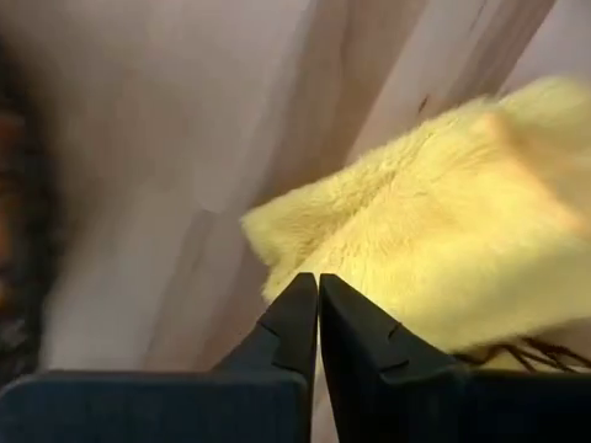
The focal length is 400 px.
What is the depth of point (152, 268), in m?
0.217
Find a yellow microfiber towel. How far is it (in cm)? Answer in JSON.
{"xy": [495, 223], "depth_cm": 12.8}
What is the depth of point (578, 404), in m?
0.035
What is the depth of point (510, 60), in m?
0.156
